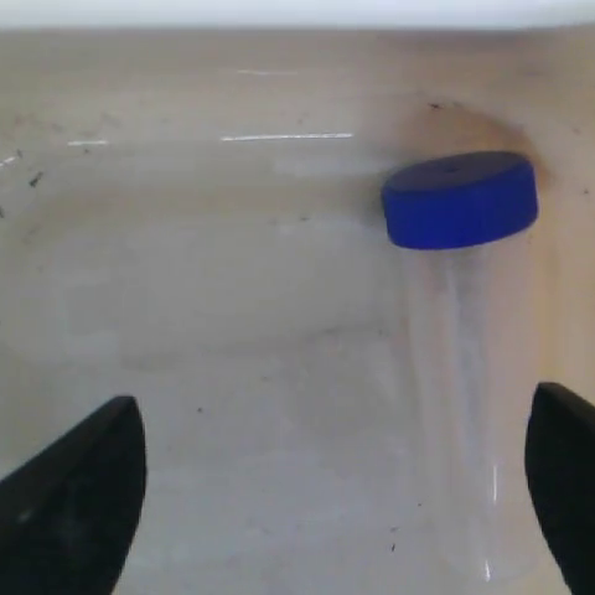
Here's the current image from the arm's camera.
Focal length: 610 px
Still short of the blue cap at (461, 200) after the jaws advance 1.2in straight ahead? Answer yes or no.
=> no
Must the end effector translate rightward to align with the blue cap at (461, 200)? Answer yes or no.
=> yes
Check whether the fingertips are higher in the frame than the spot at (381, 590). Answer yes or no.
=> yes
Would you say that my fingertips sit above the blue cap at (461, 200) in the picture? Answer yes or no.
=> no
